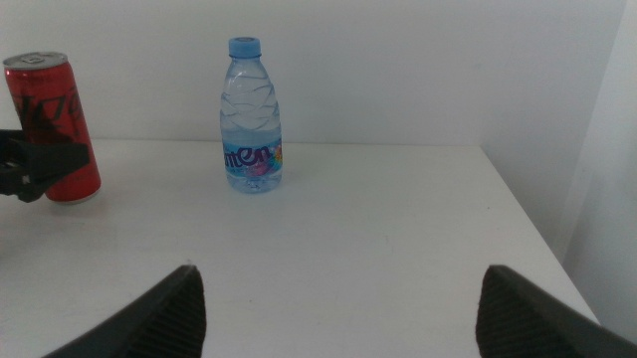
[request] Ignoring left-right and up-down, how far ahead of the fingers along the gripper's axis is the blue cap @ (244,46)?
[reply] About 378 mm
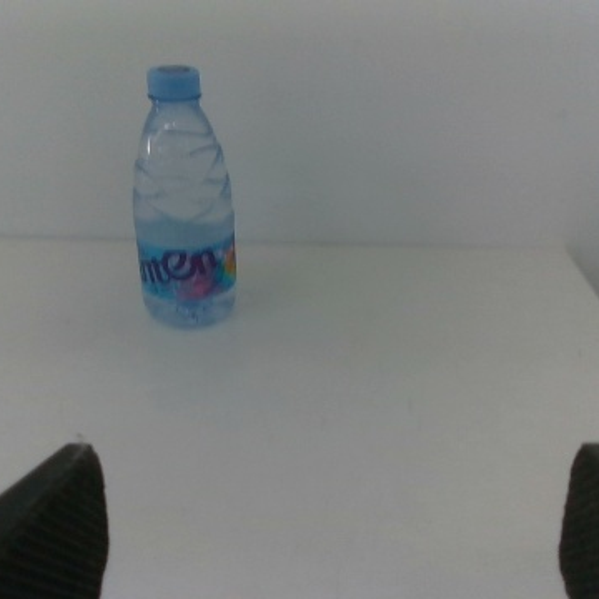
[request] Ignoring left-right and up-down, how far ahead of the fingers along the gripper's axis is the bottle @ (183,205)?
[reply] About 372 mm
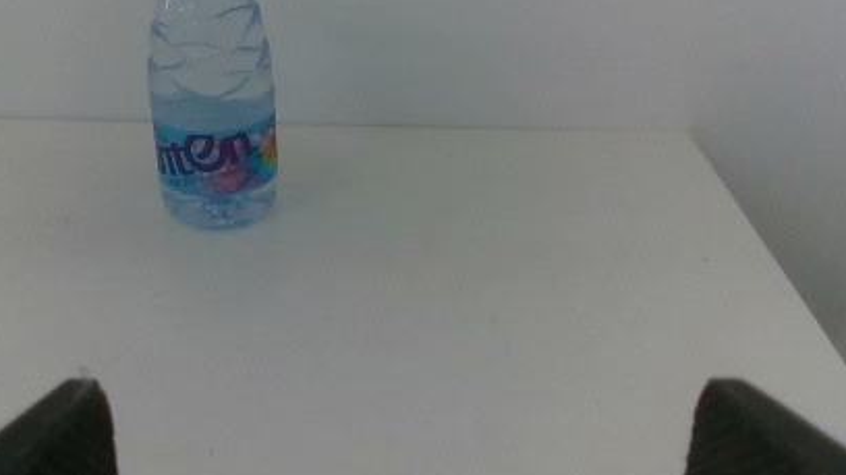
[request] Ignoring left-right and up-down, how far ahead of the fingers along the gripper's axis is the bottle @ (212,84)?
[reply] About 372 mm
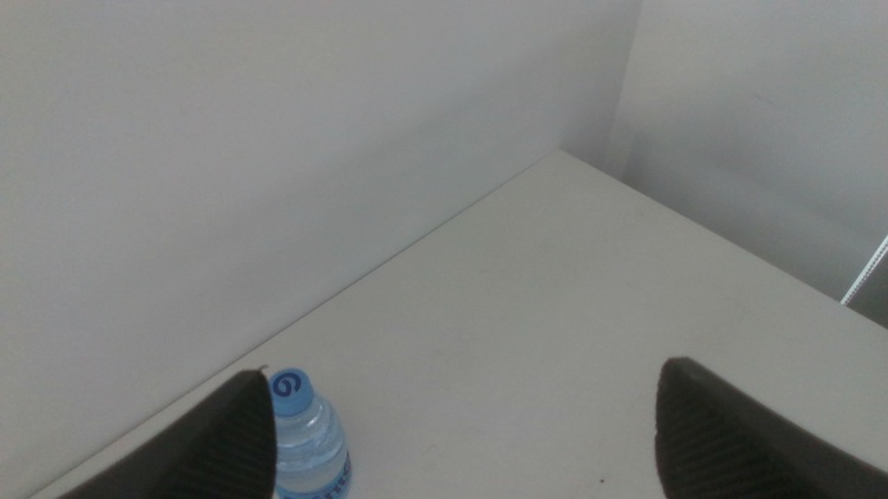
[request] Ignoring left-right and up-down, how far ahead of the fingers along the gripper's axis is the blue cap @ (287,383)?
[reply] About 293 mm
